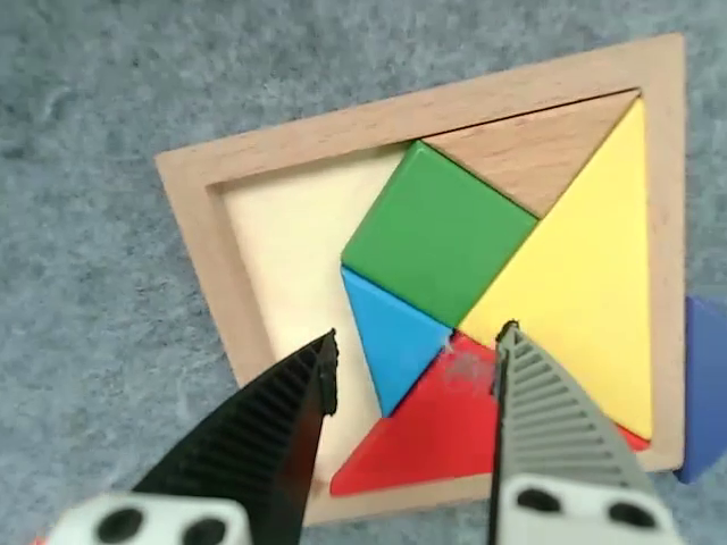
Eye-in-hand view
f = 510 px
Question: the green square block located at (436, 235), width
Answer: about 35 millimetres

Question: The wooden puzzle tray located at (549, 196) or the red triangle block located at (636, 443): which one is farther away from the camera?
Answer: the red triangle block

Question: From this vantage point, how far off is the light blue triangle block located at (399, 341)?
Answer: about 135 millimetres

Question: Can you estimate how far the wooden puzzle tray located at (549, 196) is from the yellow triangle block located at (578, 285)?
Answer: about 25 millimetres

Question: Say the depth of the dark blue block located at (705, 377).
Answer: about 140 millimetres

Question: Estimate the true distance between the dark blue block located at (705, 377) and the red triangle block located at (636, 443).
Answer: about 26 millimetres

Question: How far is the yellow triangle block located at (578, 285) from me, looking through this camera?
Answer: about 129 millimetres

